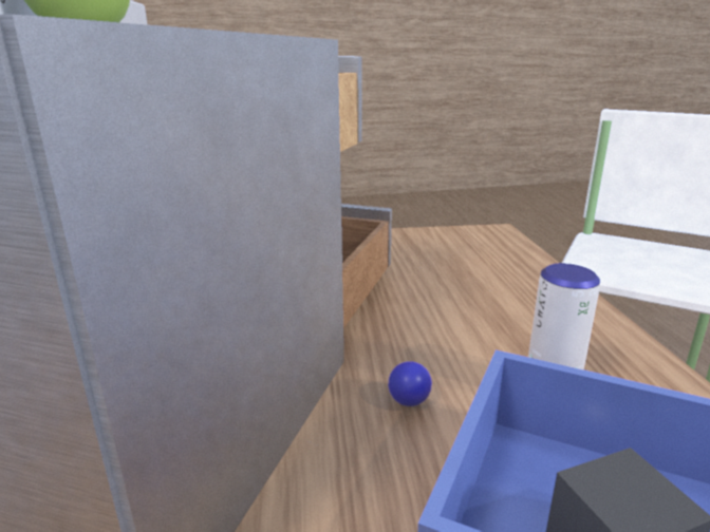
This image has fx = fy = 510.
The estimated distance from the can at <564, 314> to the ball at <410, 383> is 154 millimeters.
The distance from the camera to the ball at <410, 383> is 474 millimeters.
Pixel <338, 316> sits 535 millimeters from the camera.
The distance from the camera to pixel <194, 362> is 300 millimeters.
The can at <564, 314> has a depth from the camera of 449 millimeters.
The depth of pixel <353, 451> is 442 millimeters.
Between pixel <170, 474> and pixel <14, 219>, the lens is nearest to pixel <14, 219>.
Looking through the camera, pixel <524, 368> is about 432 millimeters away.
